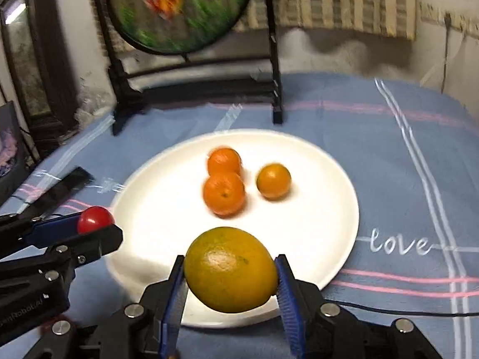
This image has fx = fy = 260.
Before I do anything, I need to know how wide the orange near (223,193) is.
42 millimeters wide.

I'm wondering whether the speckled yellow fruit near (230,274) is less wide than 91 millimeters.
Yes

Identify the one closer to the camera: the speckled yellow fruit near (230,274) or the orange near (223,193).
the speckled yellow fruit

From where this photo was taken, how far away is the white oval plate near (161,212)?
289 millimeters from the camera.

